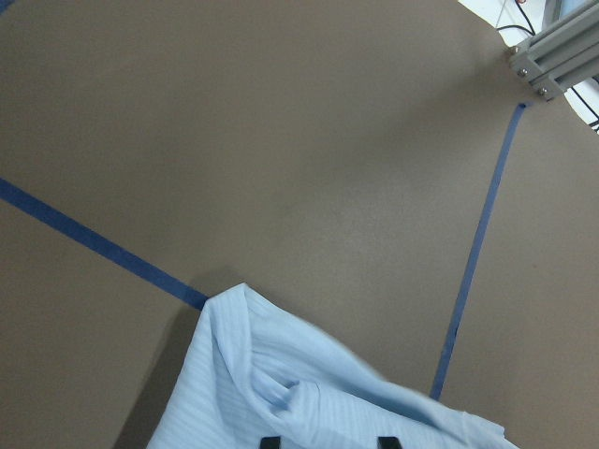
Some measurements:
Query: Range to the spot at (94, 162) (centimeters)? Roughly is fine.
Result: Approx. 27 cm.
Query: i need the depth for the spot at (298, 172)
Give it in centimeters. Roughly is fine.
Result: Approx. 33 cm.
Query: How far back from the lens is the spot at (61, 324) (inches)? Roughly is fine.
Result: Approx. 10 in.
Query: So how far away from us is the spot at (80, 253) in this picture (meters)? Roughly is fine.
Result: Approx. 0.26 m.
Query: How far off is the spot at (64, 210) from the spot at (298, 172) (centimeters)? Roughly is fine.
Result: Approx. 16 cm.
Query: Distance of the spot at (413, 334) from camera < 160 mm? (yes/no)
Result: No.
